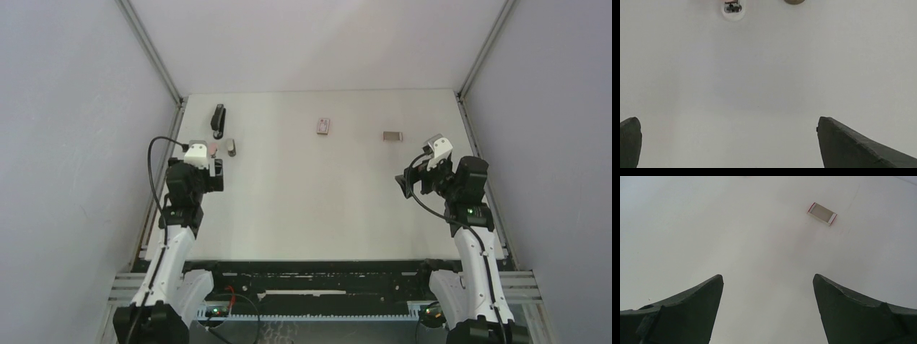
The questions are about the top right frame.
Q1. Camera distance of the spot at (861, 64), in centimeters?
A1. approximately 30.7 centimeters

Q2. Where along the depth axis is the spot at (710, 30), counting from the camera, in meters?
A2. approximately 0.333 meters

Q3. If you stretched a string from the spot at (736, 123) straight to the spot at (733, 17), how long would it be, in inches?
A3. approximately 4.6 inches

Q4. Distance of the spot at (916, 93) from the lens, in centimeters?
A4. approximately 29.5 centimeters

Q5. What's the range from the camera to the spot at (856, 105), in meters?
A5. approximately 0.296 meters

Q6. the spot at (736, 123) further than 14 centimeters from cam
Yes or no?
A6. yes

